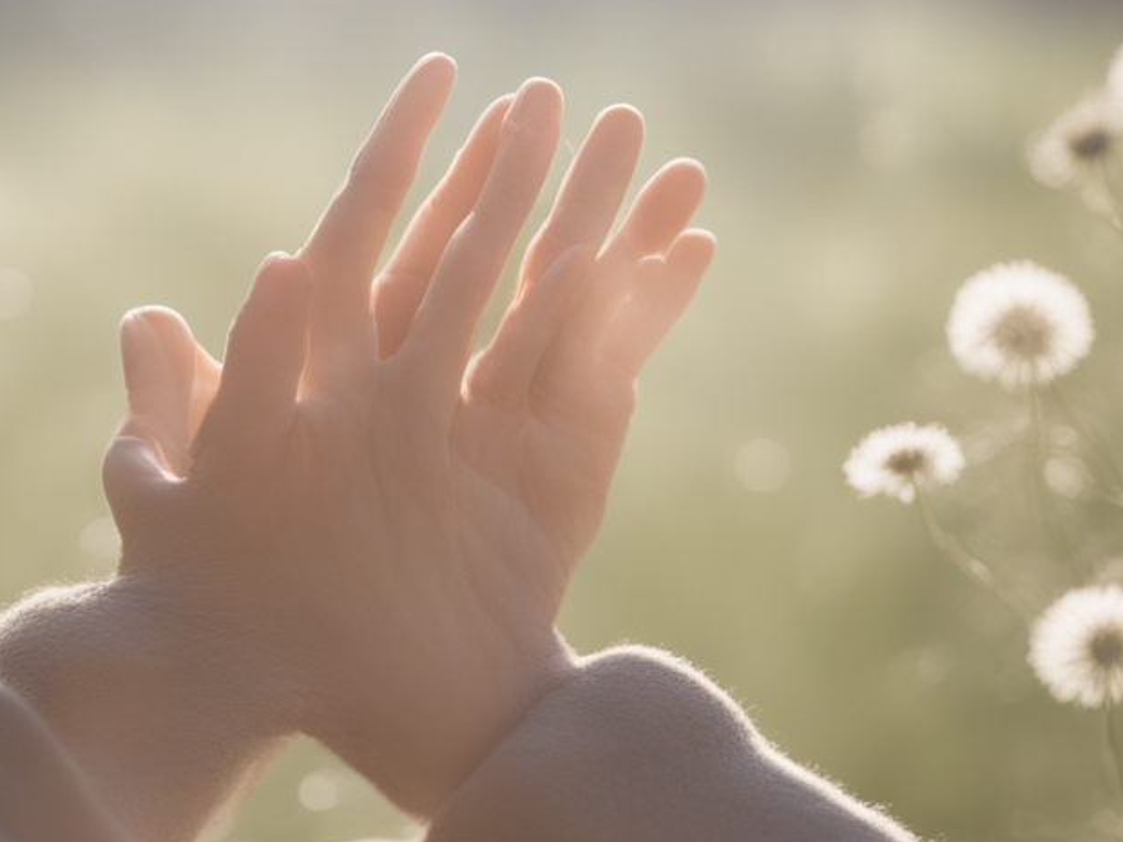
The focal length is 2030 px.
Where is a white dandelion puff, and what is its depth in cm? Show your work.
Pixel: (1020, 325)
Edge pixels: (948, 325), (1093, 325)
Apparent size = 1093 - 948 = 145 px
Physical size: about 4.0 cm
Distance = focal length * physical size / apparent size = 2030 * 4.0 / 145 = 56.0 cm
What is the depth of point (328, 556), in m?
0.483
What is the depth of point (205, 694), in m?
0.459
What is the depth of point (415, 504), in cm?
49.8
